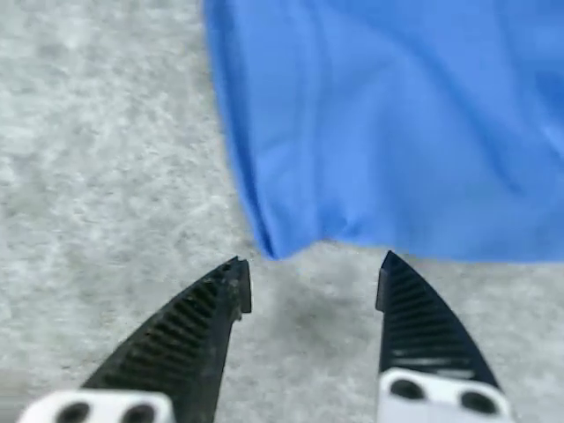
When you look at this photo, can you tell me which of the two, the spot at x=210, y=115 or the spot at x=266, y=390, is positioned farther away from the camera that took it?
the spot at x=266, y=390

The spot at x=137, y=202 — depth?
138 mm

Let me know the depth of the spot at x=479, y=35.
117 mm

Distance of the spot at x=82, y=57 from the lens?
117 mm

